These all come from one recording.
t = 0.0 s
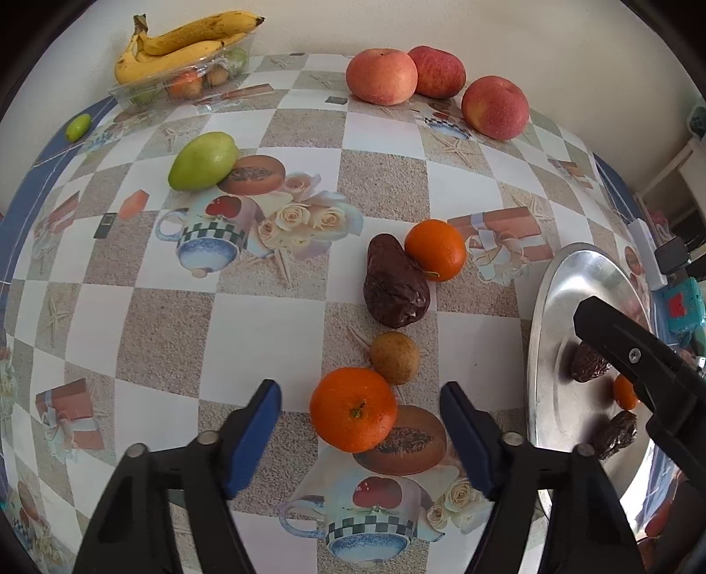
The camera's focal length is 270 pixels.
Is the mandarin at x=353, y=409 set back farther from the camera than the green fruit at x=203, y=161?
No
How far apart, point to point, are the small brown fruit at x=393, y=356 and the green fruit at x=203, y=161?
17.0 centimeters
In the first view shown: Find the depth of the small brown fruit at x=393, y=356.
12.6 centimeters
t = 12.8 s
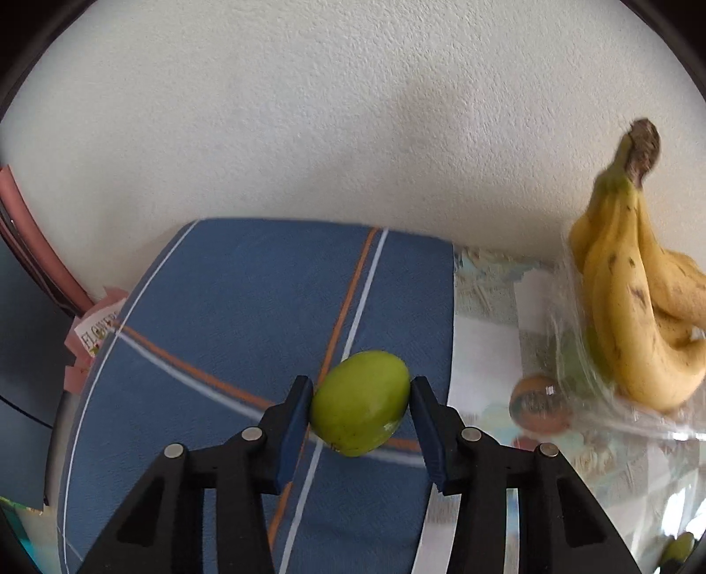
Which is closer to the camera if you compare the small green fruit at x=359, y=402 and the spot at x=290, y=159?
The small green fruit at x=359, y=402
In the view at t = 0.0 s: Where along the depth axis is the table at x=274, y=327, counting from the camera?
14.6 centimeters
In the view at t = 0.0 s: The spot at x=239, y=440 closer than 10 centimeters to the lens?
Yes
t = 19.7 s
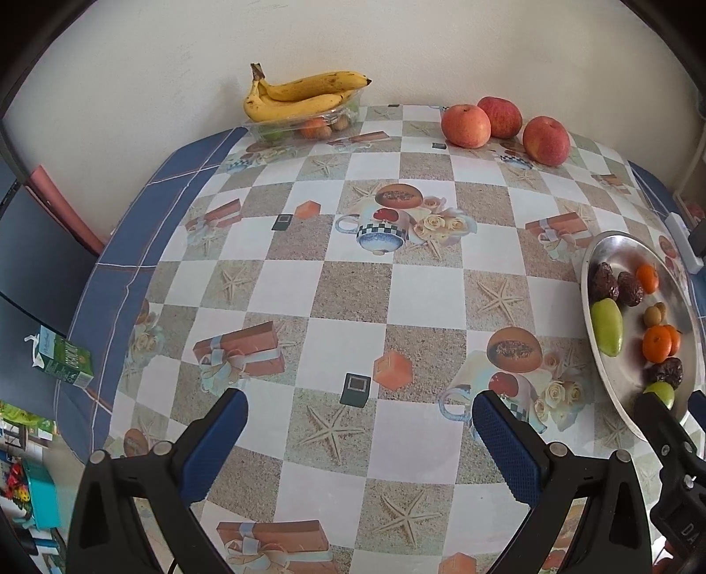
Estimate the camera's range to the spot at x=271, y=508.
17.0 centimeters
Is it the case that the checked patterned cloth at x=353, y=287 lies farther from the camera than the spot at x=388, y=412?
Yes
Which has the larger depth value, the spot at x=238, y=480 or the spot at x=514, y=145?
The spot at x=514, y=145
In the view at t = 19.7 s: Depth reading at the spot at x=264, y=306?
25.1 centimeters
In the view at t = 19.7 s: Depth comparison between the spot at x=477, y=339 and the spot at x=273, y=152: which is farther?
The spot at x=273, y=152
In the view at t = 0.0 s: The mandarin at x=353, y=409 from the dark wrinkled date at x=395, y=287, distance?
6.0 centimeters
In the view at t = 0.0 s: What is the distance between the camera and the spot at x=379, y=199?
18.0 centimeters
